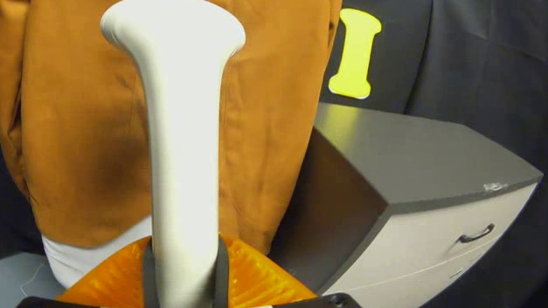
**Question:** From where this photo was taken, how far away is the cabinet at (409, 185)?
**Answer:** Approximately 9.9 inches.

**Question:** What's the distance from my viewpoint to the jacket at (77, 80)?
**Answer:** Looks like 9.4 inches.

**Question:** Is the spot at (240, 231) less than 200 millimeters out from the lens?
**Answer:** no

